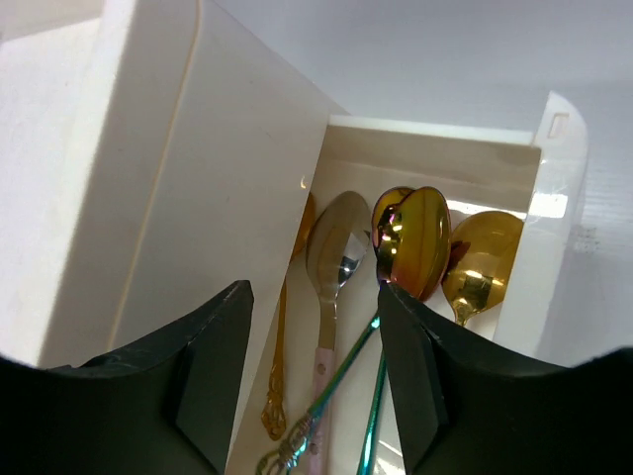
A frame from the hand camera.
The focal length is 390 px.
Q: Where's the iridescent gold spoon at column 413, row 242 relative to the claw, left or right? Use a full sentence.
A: The iridescent gold spoon at column 413, row 242 lies to the gripper's right.
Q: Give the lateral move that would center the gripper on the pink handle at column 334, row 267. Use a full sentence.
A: To be in line with the pink handle at column 334, row 267, the fingertips should slide 0.012m right.
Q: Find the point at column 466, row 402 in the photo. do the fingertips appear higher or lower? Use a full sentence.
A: In the photo, the fingertips appear higher than the point at column 466, row 402.
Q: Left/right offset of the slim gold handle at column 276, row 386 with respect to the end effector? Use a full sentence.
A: The side-to-side move that centers the gripper on the slim gold handle at column 276, row 386 is 0.023m left.
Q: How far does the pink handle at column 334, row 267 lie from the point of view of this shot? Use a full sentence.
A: The camera sees the pink handle at column 334, row 267 at a depth of 0.230m.
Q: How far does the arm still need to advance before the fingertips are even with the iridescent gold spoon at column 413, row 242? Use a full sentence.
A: For the fingertips to be even with the iridescent gold spoon at column 413, row 242, the arm must advance 0.042m.
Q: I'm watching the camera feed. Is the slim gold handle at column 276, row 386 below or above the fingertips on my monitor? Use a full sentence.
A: In the image, the slim gold handle at column 276, row 386 is below the fingertips.
